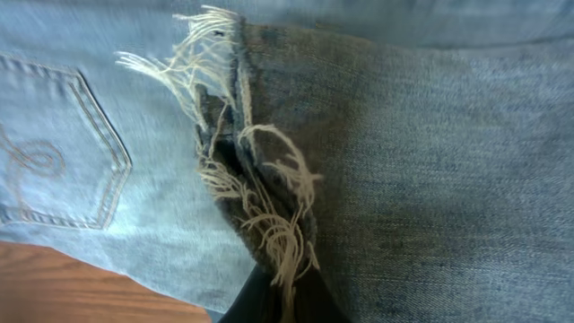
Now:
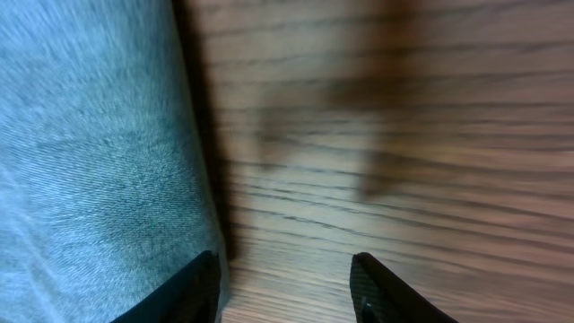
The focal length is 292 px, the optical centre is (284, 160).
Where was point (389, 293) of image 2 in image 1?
on the gripper
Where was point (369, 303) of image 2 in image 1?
on the gripper
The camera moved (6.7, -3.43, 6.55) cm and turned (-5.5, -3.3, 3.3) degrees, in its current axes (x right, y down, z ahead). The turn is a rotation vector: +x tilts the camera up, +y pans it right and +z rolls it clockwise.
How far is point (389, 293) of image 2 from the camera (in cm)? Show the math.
In image 1: it moves with the camera, so can't triangulate
Estimated depth: about 6.5 cm
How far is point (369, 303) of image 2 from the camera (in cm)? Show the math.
In image 1: it moves with the camera, so can't triangulate
Estimated depth: about 7.8 cm
